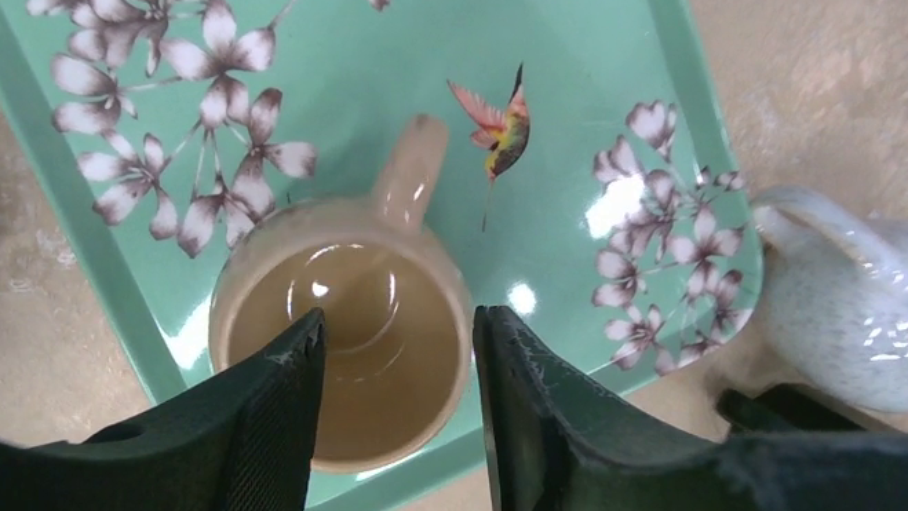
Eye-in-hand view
1. Tell me the along-axis distance from the gripper's tips to the beige glazed ceramic mug at pixel (303, 248). Give it in cm. Round it.
approx. 4 cm
2. Question for the scene: gripper goes 30 cm ahead in its facing direction — is the green floral tray at pixel (218, 26) still beyond it? Return a boolean.
false
3. From this vantage point, how far off is the speckled white mug at pixel (879, 299), in cm? Round it.
approx. 26 cm
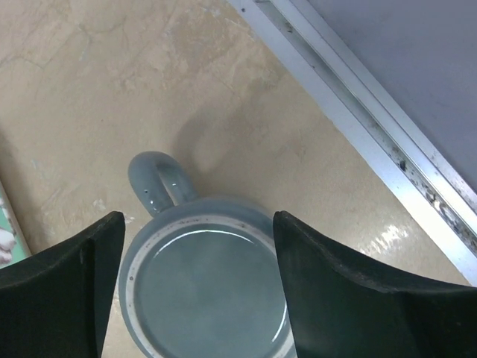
4. Tell me the along-axis distance from the gripper's tips to the handle at pixel (155, 171). Give it in cm. Round it.
approx. 4 cm
5. From this vantage point, how far off is the grey-blue mug at pixel (203, 301), in cm? Round it.
approx. 17 cm
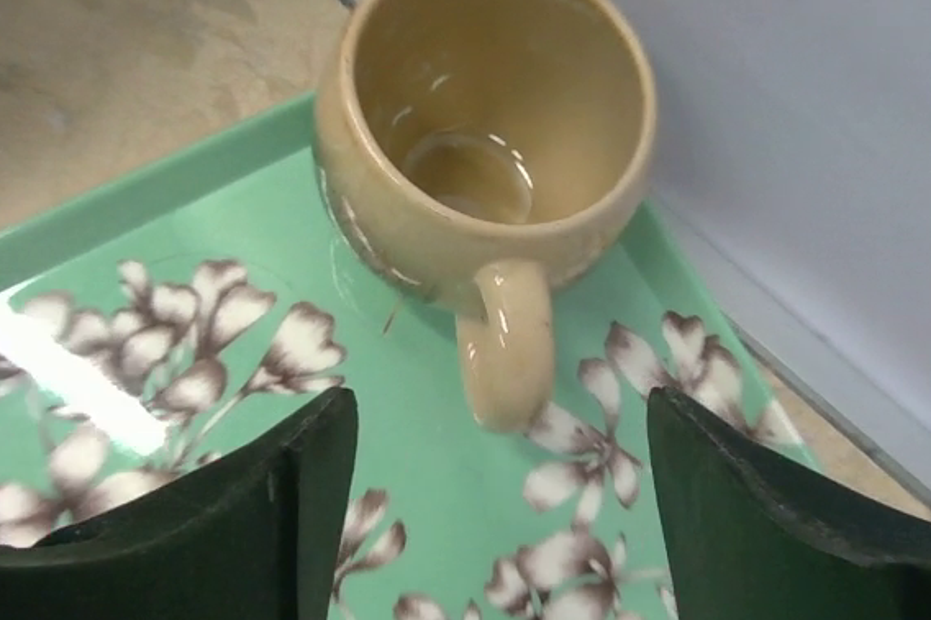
6. Tell me the along-axis distance from the gripper's tips to the handle at pixel (508, 338). Give it in cm. Round it.
approx. 3 cm
